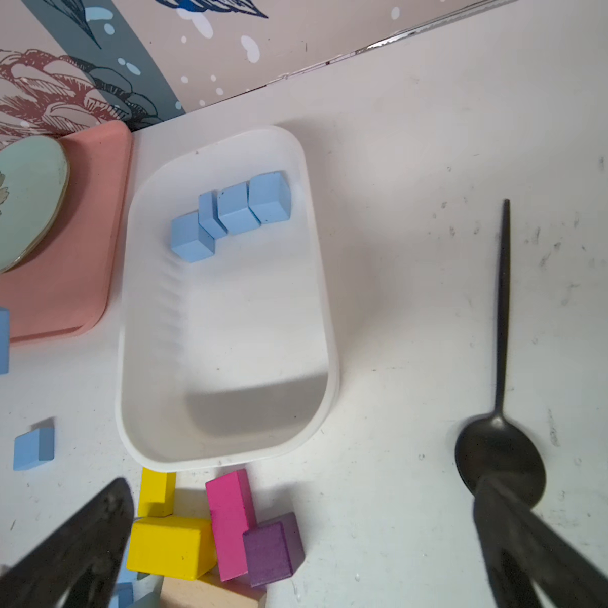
Q1. I'd like to know which is nearer the camera: the narrow blue block located at <270, 199> or the pink tray located at <54, 292>.
A1. The narrow blue block is closest.

Q2. Need the closer of the white tray located at <230, 364> and the plate located at <7, 210> to the camera.
A2. The white tray, it seems.

Q3. What's the grasp width for the narrow blue block located at <270, 199> (cm)?
A3. Maybe 3.8 centimetres.

